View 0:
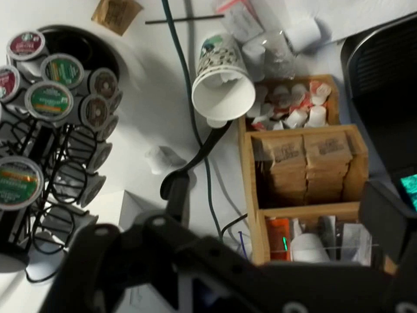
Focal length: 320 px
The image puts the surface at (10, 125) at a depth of 361 millimetres.
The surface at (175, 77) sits 560 millimetres from the camera.
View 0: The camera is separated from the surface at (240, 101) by 465 millimetres.
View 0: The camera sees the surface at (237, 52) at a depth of 461 millimetres.
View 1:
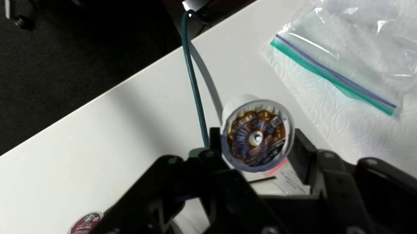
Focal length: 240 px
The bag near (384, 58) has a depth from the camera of 302 millimetres.
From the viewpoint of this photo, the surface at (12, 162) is 424 millimetres away.
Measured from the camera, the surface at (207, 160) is 119 millimetres away.
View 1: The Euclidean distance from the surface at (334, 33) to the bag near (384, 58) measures 71 millimetres.
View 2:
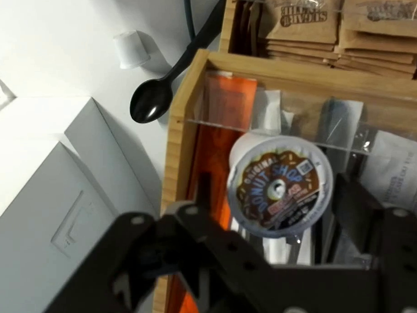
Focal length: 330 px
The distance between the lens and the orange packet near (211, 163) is 198 millimetres.
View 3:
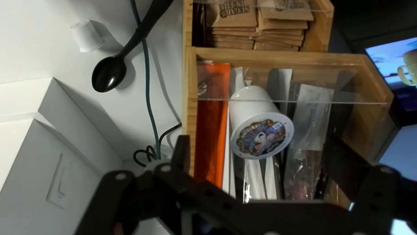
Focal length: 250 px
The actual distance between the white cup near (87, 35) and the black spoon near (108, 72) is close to 98 millimetres.
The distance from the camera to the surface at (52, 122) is 561 millimetres.
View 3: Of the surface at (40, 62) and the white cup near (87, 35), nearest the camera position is the white cup near (87, 35).
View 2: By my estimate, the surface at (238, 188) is 154 millimetres from the camera.
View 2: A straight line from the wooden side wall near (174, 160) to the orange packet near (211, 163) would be 33 millimetres long.
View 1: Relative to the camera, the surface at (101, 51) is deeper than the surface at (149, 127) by 922 millimetres.
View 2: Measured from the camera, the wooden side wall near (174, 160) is 172 millimetres away.
